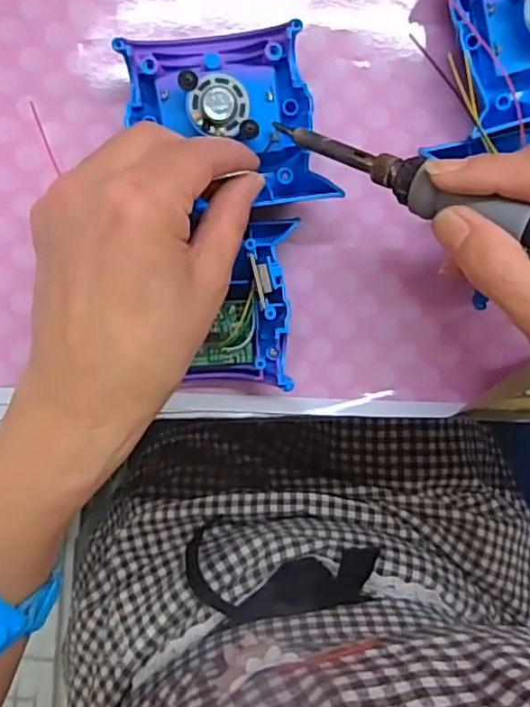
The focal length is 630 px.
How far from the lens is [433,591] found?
43.8cm

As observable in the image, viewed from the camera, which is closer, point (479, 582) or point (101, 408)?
point (101, 408)

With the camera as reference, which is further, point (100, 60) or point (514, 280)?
point (100, 60)

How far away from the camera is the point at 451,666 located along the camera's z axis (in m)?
0.243

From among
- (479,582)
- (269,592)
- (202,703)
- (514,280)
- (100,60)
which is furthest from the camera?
(479,582)

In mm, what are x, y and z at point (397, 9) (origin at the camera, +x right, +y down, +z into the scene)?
(66, -171, 297)

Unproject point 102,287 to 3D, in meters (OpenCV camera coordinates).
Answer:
(-0.053, -0.022, 0.209)

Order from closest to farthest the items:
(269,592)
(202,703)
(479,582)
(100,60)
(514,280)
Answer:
(514,280) → (202,703) → (100,60) → (269,592) → (479,582)

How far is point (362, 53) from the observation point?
300 mm

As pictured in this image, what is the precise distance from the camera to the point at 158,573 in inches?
18.49

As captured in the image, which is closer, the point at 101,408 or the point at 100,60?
the point at 101,408

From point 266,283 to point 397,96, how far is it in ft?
0.392

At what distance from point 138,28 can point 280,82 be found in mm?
75

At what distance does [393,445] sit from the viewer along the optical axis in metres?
0.494

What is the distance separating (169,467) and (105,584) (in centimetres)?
10.1

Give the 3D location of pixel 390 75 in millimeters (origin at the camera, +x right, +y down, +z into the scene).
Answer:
(63, -140, 302)

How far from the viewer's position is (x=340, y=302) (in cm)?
31.8

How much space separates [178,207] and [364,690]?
181mm

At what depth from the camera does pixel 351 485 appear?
0.498 metres

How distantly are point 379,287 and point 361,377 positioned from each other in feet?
0.156

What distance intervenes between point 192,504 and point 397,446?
0.165 m

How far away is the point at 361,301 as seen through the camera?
31.9cm

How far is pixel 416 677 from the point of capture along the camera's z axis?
0.235 m
